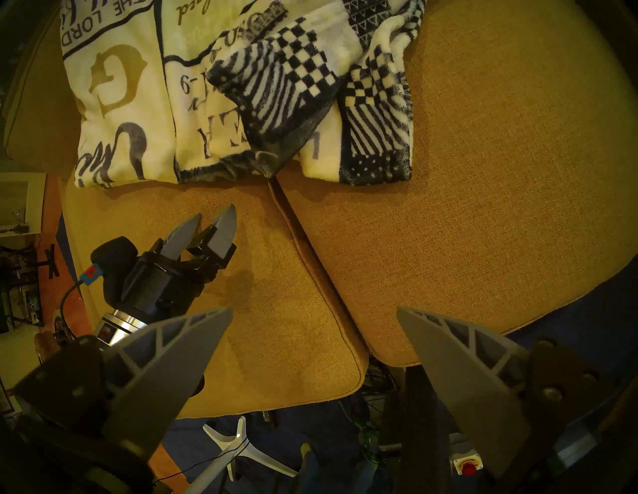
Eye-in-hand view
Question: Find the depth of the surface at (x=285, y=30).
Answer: 18.4 cm

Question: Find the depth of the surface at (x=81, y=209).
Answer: 46.4 cm

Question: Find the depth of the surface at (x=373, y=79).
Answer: 21.0 cm

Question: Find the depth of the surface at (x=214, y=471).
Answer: 105.8 cm

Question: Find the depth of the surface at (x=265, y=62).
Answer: 17.9 cm

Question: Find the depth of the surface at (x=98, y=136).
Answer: 35.3 cm

